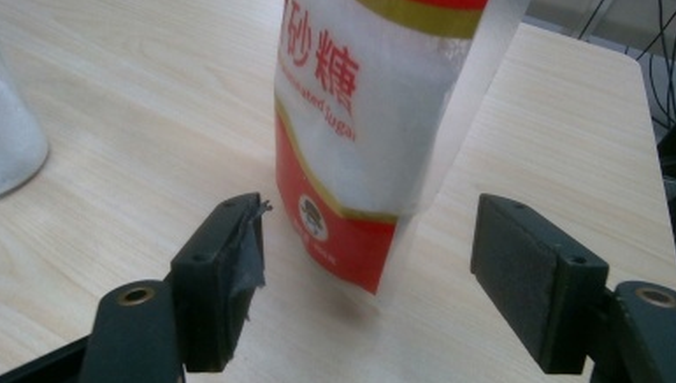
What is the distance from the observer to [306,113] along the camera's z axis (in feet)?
0.439

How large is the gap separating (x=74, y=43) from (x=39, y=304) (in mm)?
247

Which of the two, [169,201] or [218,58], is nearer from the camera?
[169,201]

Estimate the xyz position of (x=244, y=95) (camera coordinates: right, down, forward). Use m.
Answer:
(-0.070, -0.072, 0.287)

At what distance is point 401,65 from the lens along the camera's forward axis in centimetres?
9.7

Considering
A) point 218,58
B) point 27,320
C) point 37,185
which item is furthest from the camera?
point 218,58

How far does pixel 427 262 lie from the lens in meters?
0.203

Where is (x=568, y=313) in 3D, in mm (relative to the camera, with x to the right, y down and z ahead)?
(43, 23, 71)

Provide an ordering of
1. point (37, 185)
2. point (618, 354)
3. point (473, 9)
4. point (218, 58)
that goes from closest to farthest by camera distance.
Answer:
point (618, 354) → point (473, 9) → point (37, 185) → point (218, 58)

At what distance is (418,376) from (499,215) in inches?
4.00

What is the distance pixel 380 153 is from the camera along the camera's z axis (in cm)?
11.5

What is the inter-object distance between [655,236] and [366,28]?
247 millimetres

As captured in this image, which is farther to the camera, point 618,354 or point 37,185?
point 37,185

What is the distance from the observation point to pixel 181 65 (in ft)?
1.005

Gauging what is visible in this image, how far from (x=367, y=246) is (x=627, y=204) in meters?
0.219

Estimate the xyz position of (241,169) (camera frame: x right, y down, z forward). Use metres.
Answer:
(-0.059, -0.013, 0.233)

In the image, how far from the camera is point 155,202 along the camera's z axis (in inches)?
8.17

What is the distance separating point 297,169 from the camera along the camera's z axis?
5.97 inches

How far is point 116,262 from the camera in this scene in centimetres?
18.1

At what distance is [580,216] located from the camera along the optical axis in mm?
242

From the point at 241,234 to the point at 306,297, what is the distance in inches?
4.17

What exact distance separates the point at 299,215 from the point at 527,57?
0.343 metres

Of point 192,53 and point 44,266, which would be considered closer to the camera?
point 44,266
